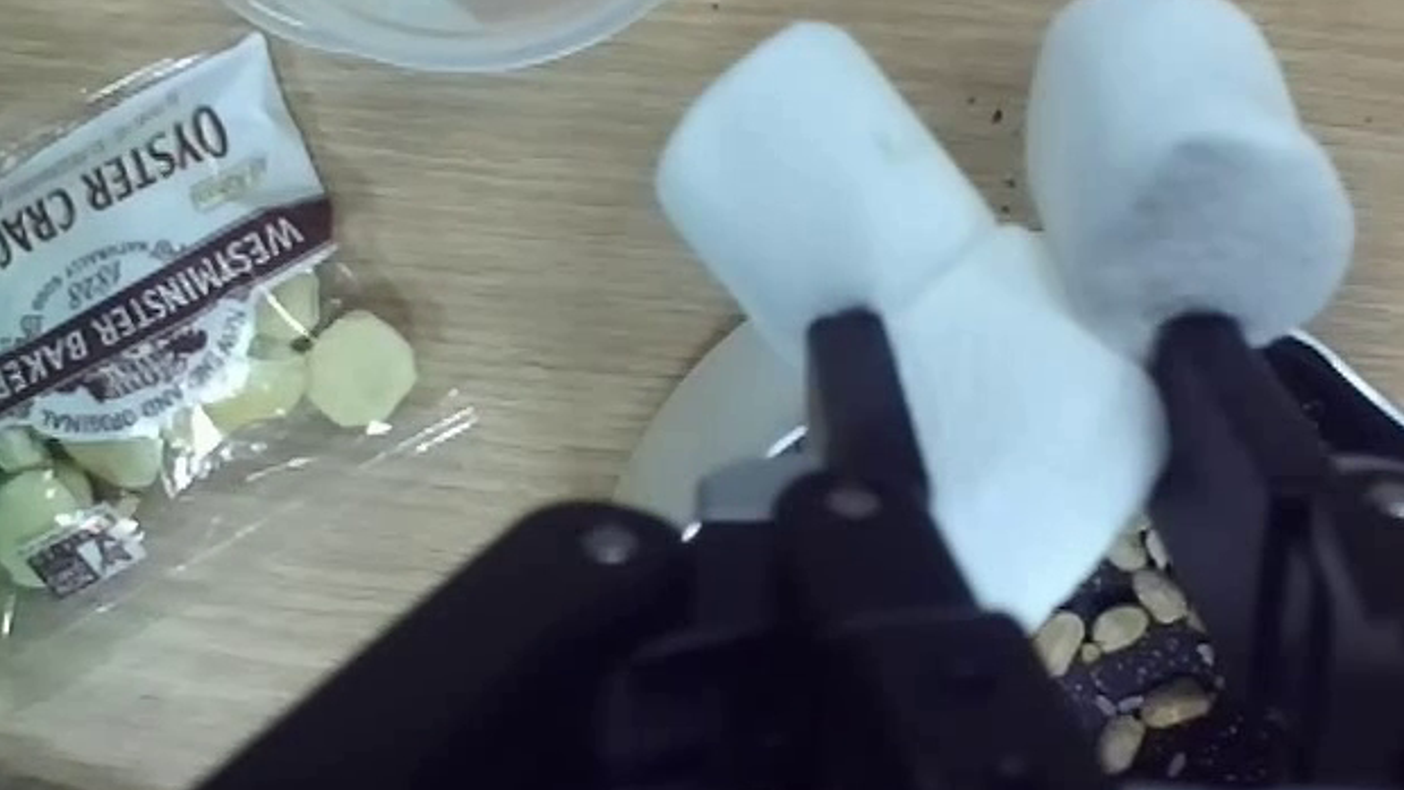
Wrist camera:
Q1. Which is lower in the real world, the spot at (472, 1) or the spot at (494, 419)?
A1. It's the spot at (494, 419).

